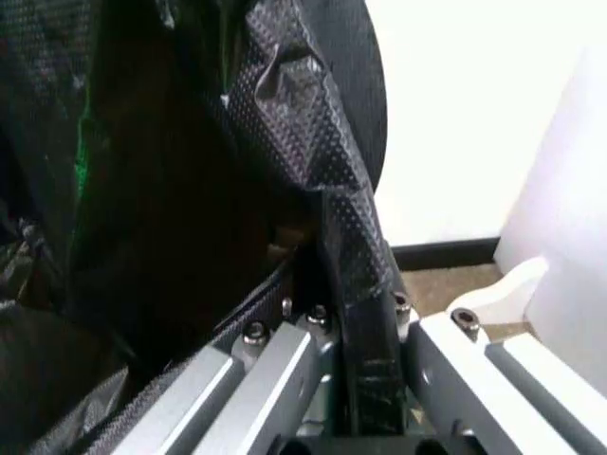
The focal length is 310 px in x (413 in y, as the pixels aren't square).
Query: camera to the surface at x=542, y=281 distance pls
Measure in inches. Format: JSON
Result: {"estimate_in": 20.5}
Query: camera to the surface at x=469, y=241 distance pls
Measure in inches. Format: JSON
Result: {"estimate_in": 24.7}
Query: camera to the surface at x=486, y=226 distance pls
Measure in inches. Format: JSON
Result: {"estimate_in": 24.0}
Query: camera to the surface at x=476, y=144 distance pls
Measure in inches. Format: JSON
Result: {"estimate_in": 20.1}
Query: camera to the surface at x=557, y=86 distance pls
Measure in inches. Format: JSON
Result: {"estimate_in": 18.5}
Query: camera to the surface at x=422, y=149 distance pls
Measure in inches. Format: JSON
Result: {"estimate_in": 20.0}
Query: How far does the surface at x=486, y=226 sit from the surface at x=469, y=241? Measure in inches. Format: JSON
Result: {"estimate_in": 1.5}
